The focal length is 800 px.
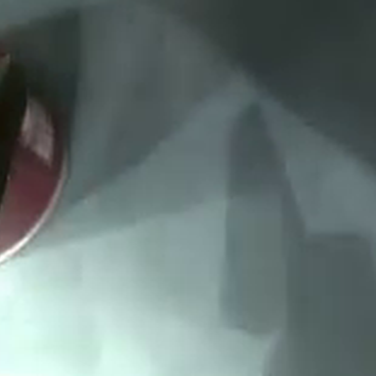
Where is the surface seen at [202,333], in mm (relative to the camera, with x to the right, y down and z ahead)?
(6, 45, 254)

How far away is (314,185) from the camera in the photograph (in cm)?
25.5

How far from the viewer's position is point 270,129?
25.8 centimetres

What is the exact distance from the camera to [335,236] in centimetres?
25.2

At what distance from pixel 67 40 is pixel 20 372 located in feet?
0.357

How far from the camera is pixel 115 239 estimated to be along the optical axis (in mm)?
263

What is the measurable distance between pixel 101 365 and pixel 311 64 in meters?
0.116

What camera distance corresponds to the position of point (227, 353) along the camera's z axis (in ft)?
0.826

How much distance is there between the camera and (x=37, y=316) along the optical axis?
0.863 feet

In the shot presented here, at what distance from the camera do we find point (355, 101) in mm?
246

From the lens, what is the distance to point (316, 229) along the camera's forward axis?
25.3 cm

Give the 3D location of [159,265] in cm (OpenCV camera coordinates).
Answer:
(-0.8, 2.4, 26.0)

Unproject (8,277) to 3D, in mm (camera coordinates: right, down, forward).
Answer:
(-56, 28, 266)

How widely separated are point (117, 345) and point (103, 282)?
0.80 inches

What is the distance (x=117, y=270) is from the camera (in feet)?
0.859
